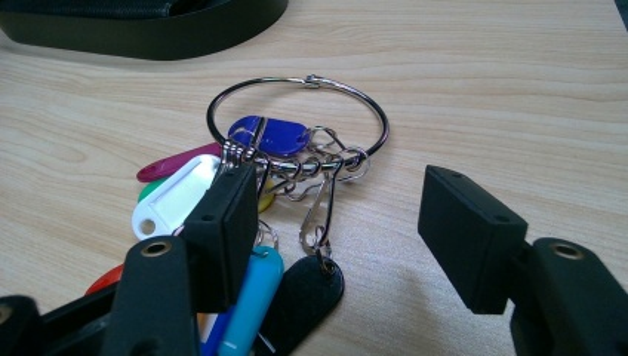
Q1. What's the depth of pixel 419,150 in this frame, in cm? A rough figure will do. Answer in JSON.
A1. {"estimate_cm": 15}

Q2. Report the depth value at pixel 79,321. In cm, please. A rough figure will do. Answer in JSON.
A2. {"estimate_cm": 6}

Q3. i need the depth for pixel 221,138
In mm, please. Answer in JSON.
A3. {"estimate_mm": 139}

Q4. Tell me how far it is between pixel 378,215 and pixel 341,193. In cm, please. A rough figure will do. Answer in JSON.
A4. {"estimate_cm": 2}

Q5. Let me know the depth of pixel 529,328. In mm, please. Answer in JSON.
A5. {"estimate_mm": 63}

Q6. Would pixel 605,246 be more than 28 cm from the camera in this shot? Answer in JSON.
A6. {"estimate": false}

